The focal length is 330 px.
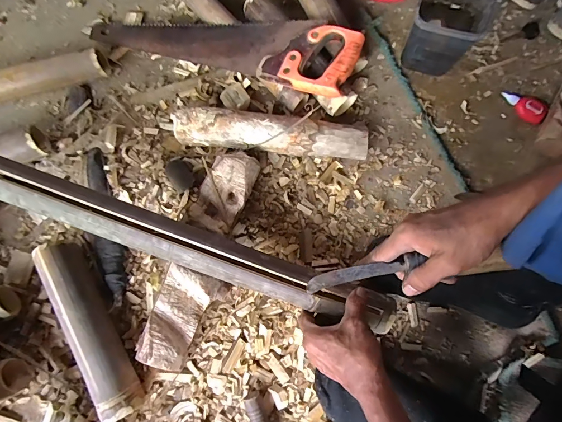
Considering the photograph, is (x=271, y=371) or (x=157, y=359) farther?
(x=271, y=371)

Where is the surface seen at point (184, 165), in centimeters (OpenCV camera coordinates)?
(-16.4, -7.7, 57.1)

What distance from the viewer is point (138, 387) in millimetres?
471

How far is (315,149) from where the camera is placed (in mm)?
541

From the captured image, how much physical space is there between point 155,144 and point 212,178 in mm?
151

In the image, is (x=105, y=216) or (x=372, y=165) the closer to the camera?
(x=105, y=216)

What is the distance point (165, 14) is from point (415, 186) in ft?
1.898

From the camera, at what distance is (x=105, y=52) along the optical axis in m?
0.631

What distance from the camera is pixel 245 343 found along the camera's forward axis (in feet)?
1.657

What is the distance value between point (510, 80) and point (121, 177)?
2.380 ft

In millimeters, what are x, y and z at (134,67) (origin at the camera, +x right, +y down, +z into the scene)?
(-276, -270, 634)

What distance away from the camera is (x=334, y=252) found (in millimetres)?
543

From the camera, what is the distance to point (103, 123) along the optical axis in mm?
597

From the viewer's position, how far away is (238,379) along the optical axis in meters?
0.495

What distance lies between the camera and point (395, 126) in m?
0.596

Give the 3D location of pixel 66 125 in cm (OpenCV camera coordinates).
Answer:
(-38.6, -15.4, 60.6)

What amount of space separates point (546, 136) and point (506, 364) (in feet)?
1.195

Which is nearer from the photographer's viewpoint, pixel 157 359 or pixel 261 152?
pixel 157 359

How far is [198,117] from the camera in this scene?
0.536 m

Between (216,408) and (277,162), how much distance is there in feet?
1.299

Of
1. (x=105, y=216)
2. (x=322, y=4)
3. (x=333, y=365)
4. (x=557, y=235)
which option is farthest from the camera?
(x=322, y=4)

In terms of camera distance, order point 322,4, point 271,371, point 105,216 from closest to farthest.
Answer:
point 105,216 < point 271,371 < point 322,4

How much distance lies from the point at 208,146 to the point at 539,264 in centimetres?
48.5
